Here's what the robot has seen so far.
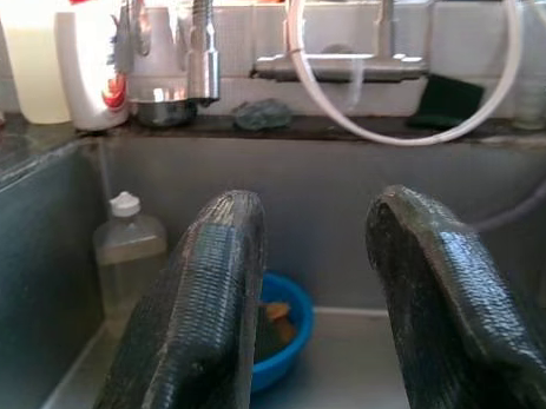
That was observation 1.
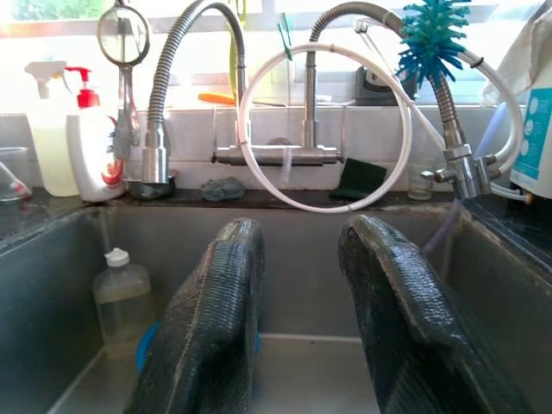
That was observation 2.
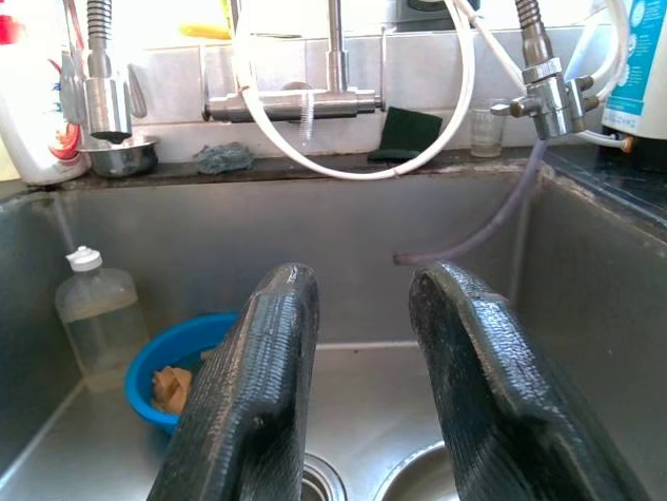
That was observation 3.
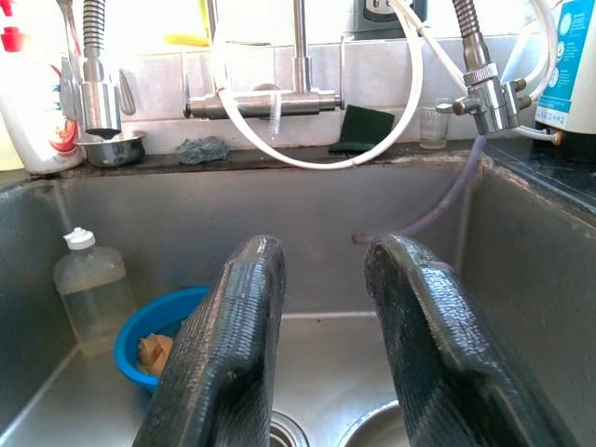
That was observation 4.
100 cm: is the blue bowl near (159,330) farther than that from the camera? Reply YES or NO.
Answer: NO
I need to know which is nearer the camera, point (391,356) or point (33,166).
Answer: Point (391,356)
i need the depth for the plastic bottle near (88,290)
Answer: 46.1 cm
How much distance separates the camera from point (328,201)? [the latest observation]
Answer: 46.6 cm
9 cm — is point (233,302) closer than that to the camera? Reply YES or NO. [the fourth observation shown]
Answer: YES
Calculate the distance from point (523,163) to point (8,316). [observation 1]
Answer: 50.8 cm
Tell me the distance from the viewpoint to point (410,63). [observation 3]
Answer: 45.5 cm
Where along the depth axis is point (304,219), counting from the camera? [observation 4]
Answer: 47.8 cm
